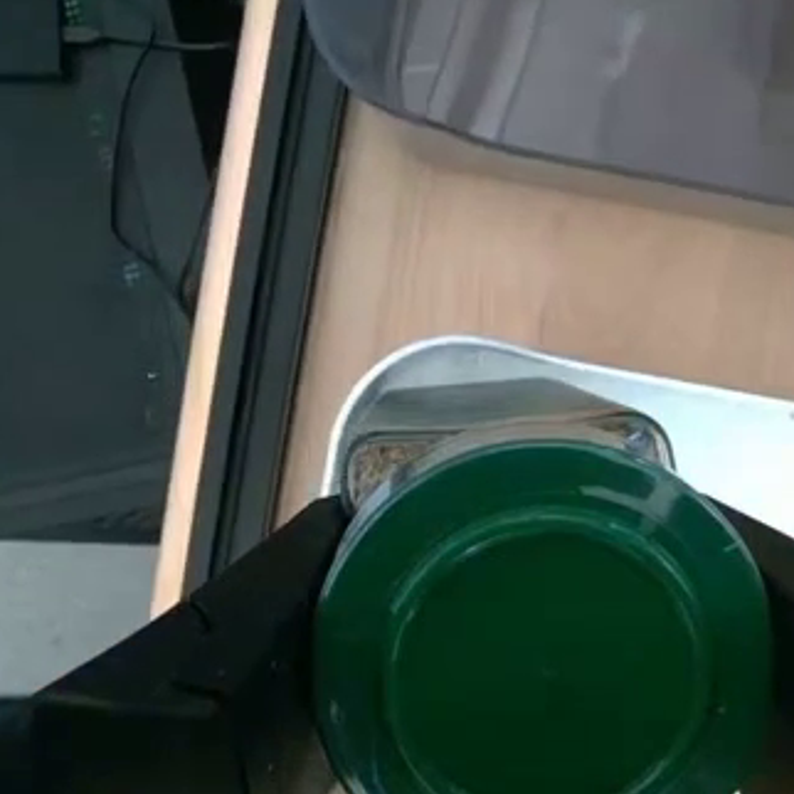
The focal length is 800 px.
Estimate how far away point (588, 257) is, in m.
0.224
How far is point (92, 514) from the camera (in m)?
0.591
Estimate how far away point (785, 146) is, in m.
0.221
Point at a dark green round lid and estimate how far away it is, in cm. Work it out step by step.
Location: (538, 647)
Edges: (316, 620), (768, 620)
Apparent span = 768 - 316 = 452 px
Actual span ≈ 4.2 cm
Distance from the camera = focal length · actual span / apparent span = 800 · 4.2 / 452 = 7.4 cm
